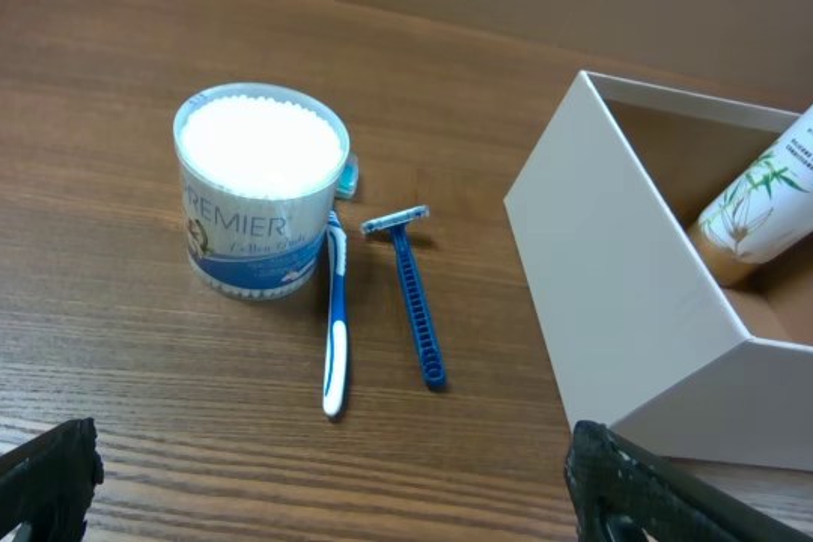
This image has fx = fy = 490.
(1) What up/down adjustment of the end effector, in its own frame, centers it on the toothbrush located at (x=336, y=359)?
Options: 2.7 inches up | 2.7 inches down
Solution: 2.7 inches down
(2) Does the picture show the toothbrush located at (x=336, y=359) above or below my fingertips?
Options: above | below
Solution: above
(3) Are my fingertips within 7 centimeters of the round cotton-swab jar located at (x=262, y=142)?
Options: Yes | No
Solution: No
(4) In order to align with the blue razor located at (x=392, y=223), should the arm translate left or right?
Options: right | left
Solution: right
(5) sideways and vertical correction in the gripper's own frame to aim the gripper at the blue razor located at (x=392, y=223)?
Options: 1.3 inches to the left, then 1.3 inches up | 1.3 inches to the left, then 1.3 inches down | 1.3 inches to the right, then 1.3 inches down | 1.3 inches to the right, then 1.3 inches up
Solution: 1.3 inches to the right, then 1.3 inches down
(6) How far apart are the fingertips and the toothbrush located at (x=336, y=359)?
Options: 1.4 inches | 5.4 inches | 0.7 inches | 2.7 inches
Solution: 5.4 inches
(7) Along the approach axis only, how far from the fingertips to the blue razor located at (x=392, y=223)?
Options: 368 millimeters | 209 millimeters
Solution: 209 millimeters
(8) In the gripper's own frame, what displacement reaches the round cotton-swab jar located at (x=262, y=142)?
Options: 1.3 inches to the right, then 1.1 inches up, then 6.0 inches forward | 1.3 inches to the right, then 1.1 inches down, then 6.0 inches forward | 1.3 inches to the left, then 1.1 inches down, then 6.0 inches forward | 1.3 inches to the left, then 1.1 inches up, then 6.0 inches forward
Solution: 1.3 inches to the left, then 1.1 inches up, then 6.0 inches forward
